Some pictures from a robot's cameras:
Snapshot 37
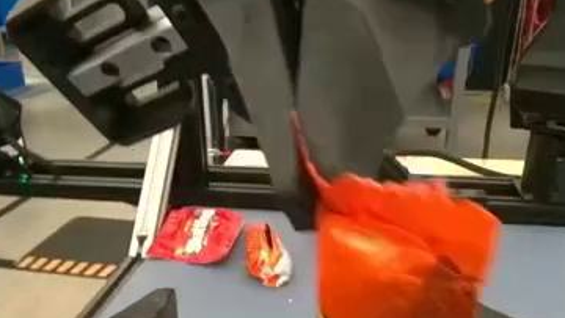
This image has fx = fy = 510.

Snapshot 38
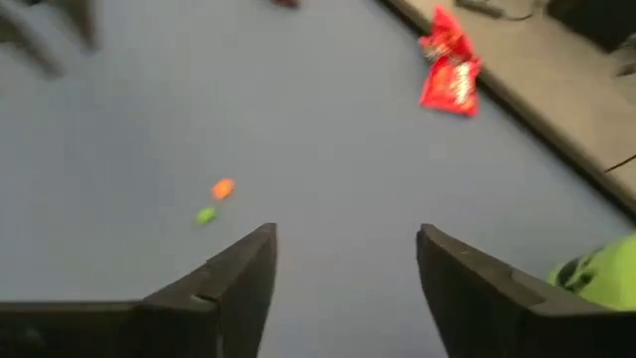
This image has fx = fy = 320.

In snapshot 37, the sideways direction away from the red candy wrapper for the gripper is right.
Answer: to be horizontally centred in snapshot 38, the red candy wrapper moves left.
